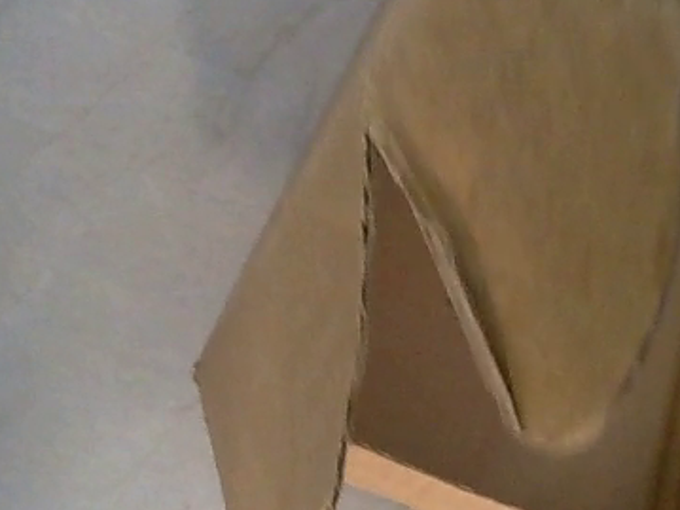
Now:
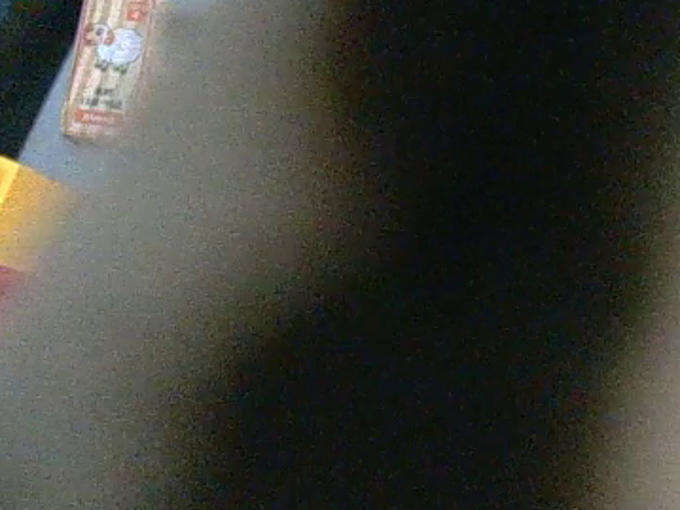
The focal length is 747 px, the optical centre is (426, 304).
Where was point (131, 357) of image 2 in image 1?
out of view
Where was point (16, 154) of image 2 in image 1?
out of view
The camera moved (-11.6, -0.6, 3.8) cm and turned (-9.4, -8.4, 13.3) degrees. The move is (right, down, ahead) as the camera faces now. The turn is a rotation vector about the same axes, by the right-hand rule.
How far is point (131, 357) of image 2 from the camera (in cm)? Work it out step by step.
Match in image 1: out of view, so can't triangulate
Depth by eye ≈ 30.5 cm
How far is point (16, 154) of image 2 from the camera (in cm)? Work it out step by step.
Match in image 1: out of view, so can't triangulate
Depth by eye ≈ 28.4 cm
